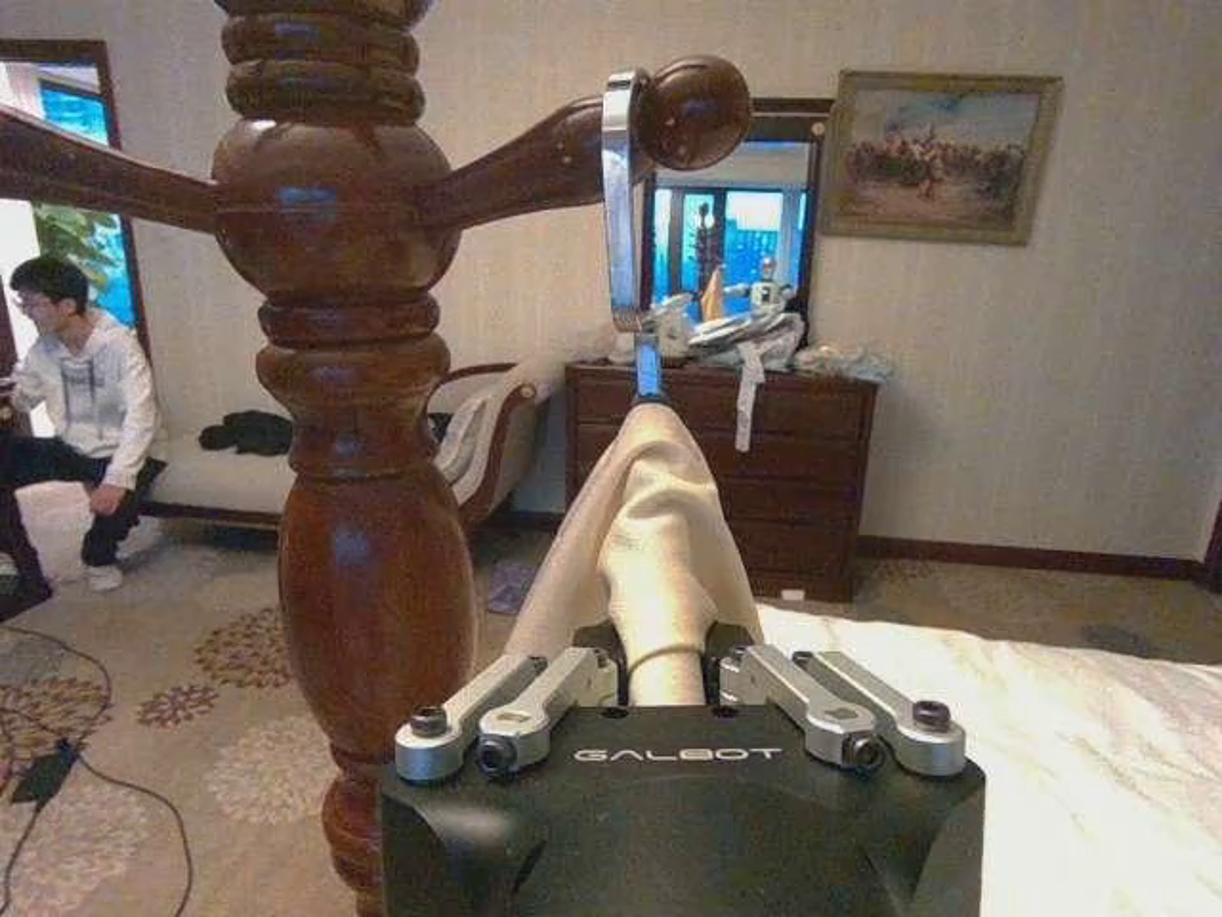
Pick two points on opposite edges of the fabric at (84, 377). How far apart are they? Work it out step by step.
Actual span ≈ 54.1 cm
Edges: (38, 338), (159, 441)
Span in the image = √((159 − 38)² + (441 − 338)²) = 159 px
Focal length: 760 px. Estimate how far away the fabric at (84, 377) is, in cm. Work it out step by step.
Depth = focal length × actual span / span in the image = 760 × 54.1 / 159 = 258.6 cm
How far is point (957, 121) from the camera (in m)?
2.940
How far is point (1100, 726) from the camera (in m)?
1.227
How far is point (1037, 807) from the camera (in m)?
1.028
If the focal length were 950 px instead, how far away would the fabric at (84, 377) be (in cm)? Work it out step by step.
Depth = focal length × actual span / span in the image = 950 × 54.1 / 159 = 323.2 cm
